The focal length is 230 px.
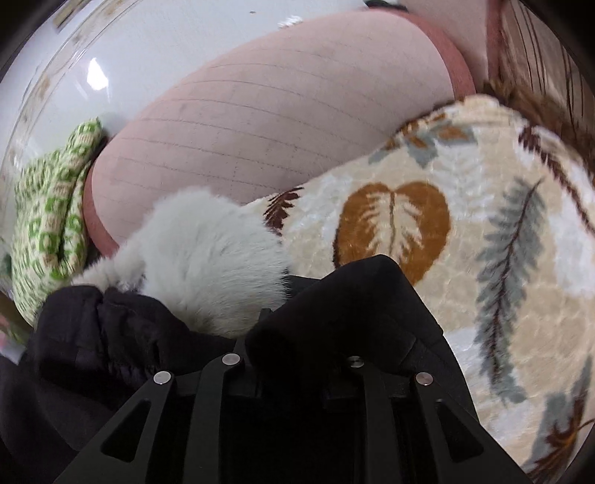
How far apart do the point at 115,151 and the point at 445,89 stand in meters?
0.540

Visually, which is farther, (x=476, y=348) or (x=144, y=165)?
(x=144, y=165)

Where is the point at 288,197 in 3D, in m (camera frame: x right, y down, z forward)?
(-0.007, -0.075, 0.286)

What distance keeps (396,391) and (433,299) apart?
4.07 inches

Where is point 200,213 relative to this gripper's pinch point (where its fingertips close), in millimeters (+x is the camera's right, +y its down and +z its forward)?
(-70, -68, 27)

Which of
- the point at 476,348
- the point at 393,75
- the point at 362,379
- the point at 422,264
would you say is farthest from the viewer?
the point at 393,75

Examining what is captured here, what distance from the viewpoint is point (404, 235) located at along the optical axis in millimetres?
183

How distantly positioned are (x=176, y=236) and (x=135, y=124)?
0.289 meters

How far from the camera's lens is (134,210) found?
0.916ft

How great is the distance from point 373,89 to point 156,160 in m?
0.309

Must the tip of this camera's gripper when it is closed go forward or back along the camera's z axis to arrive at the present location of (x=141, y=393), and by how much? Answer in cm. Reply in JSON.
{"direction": "back", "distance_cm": 7.5}

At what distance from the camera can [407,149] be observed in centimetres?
24.5

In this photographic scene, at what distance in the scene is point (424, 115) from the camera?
0.251 meters

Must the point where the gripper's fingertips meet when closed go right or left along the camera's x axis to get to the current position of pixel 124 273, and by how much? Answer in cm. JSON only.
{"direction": "left", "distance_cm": 19.4}

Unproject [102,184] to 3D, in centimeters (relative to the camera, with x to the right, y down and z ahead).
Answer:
(-32.1, -12.2, 27.0)

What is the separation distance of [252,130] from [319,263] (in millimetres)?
185

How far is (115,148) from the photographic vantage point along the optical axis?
265 mm

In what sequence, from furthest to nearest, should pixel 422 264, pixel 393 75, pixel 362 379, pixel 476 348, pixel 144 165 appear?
pixel 144 165 > pixel 393 75 > pixel 422 264 > pixel 476 348 > pixel 362 379

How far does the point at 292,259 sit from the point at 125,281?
0.195m

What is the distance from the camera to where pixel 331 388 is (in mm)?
73

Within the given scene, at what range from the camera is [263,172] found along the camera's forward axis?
11.29 inches

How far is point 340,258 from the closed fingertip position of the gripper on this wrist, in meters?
0.085

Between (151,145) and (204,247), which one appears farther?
(151,145)

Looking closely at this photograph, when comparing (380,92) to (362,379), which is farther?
(380,92)

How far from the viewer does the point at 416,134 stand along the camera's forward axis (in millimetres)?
250

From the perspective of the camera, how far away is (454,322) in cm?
12.8

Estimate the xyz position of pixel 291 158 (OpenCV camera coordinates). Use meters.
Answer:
(-0.003, -0.128, 0.280)
